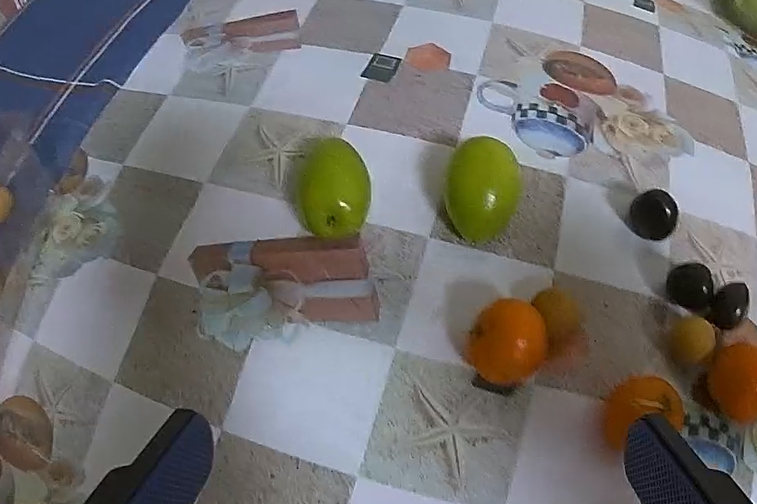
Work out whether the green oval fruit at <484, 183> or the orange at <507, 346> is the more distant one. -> the green oval fruit
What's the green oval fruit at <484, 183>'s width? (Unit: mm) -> approximately 38 mm
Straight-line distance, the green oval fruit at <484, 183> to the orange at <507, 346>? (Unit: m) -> approximately 0.080 m
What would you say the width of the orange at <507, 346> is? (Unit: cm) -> approximately 3.6 cm
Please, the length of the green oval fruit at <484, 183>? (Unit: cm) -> approximately 5.4 cm
